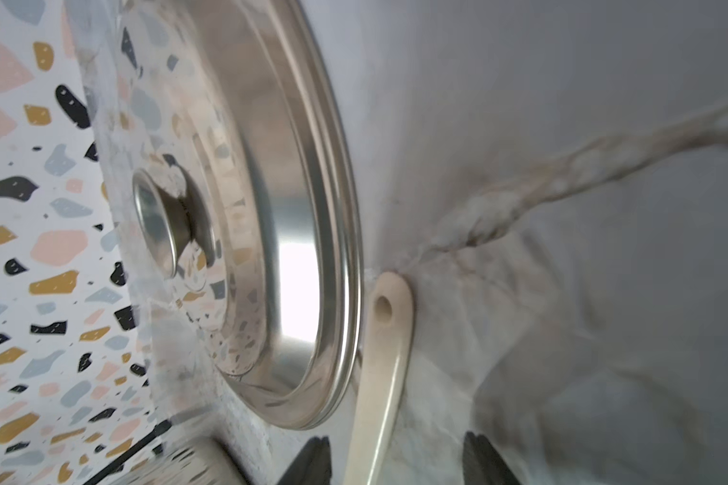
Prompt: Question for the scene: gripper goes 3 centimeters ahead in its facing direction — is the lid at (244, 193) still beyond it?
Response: Yes.

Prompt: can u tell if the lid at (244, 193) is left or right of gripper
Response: Should be left.

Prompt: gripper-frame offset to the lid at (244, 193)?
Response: Shift 6.6 centimeters to the left, 5.4 centimeters up and 7.1 centimeters forward.

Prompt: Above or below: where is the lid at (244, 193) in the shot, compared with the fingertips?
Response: In the shot, the lid at (244, 193) is above the fingertips.

